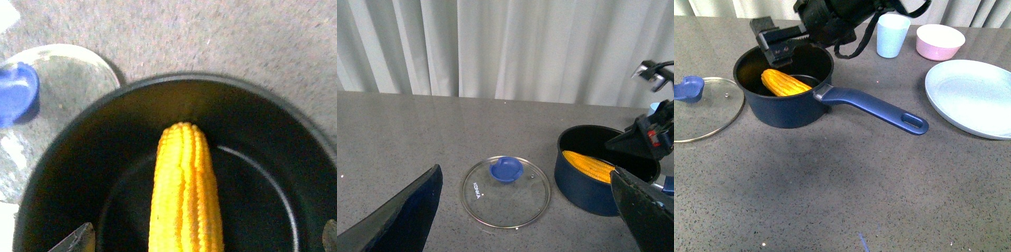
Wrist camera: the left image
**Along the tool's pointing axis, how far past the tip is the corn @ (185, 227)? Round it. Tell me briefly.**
2 inches forward.

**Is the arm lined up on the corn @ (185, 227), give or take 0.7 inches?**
No.

